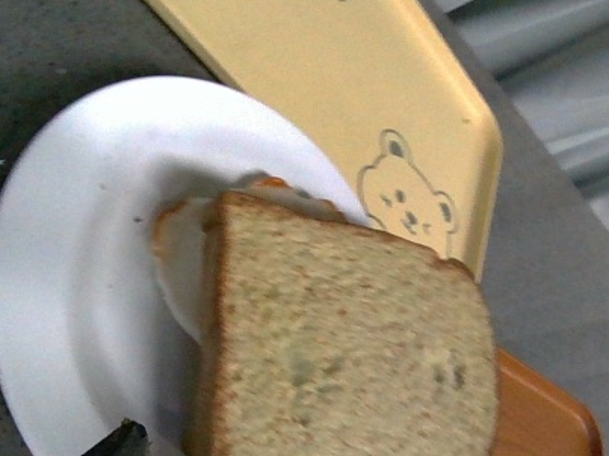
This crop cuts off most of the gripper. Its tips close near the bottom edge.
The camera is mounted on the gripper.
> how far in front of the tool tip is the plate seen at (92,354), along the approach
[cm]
About 10.3 cm, forward only.
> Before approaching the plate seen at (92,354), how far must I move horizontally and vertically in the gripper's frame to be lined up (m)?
Shift 0.094 m left and 0.049 m down.
